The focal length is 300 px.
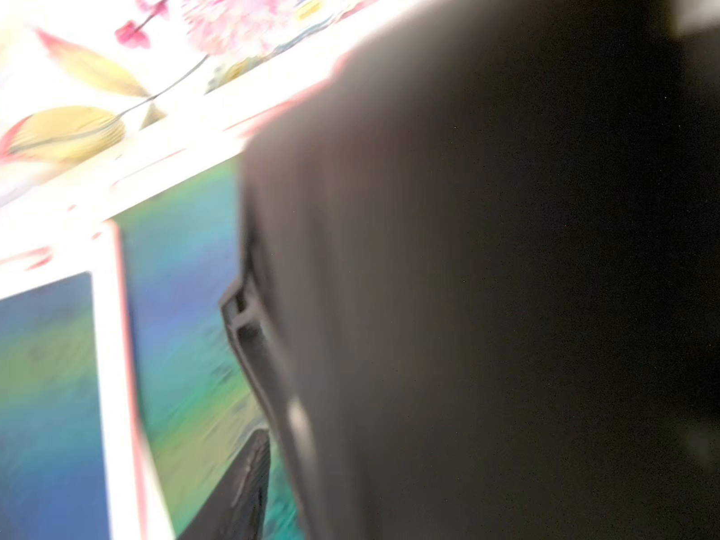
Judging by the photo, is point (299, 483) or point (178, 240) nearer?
point (299, 483)

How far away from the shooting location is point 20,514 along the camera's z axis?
12.0cm

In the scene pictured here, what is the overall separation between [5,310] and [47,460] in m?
0.074

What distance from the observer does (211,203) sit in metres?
0.161

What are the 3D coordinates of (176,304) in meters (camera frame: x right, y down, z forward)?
(-0.093, 0.016, 0.146)

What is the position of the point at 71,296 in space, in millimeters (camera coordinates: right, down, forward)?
(-148, 13, 143)

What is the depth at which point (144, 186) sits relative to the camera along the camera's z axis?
0.530 ft

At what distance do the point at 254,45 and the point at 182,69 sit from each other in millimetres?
50

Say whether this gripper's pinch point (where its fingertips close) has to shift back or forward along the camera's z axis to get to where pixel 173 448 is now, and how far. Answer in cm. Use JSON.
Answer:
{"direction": "forward", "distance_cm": 3.5}

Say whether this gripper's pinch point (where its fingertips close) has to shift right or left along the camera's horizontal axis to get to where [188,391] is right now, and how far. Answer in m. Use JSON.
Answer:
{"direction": "left", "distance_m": 0.073}

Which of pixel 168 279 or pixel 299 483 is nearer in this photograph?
pixel 299 483

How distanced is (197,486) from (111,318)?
85 millimetres

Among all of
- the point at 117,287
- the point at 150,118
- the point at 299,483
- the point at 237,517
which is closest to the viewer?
the point at 237,517

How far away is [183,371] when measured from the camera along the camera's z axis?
0.138m

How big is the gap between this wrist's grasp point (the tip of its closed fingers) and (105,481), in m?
0.115

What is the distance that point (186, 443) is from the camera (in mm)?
131

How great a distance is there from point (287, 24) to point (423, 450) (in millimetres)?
245

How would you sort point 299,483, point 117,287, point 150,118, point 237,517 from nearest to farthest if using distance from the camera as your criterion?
point 237,517 → point 299,483 → point 117,287 → point 150,118

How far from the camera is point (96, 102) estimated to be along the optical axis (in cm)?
18.2

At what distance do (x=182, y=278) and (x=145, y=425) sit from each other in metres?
0.065

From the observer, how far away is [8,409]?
129 millimetres

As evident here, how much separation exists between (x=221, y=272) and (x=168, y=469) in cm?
8.5

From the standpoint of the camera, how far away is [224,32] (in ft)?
0.647

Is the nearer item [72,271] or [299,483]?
[299,483]

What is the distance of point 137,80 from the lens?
188 mm

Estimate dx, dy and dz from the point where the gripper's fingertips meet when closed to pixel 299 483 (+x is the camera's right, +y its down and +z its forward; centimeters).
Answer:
(-1.7, 3.1, 2.4)

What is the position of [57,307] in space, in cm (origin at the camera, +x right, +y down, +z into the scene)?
(-15.4, 1.8, 14.2)
